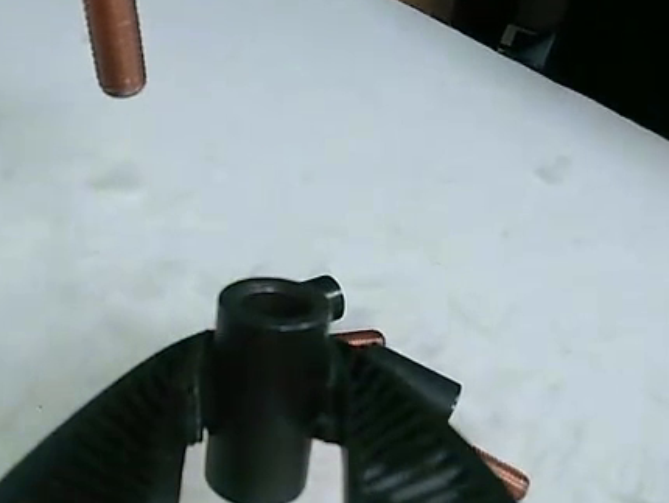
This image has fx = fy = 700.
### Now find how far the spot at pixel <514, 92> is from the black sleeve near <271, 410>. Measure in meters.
0.344 meters

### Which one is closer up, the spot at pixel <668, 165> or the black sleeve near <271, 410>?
the black sleeve near <271, 410>

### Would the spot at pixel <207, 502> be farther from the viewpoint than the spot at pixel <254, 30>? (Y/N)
N

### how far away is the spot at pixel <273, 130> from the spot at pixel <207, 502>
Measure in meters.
0.187 meters

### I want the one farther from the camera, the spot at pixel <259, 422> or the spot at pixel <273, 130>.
the spot at pixel <273, 130>

